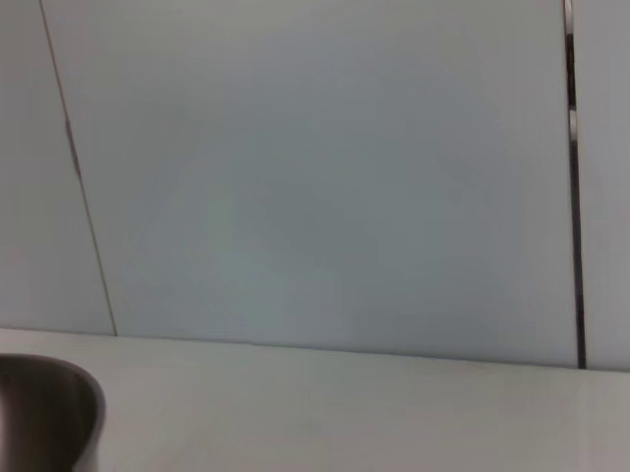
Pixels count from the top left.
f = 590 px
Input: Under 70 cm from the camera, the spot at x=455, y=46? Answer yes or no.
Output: yes
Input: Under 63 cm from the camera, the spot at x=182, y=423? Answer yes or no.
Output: yes
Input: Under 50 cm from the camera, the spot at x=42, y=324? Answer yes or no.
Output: no
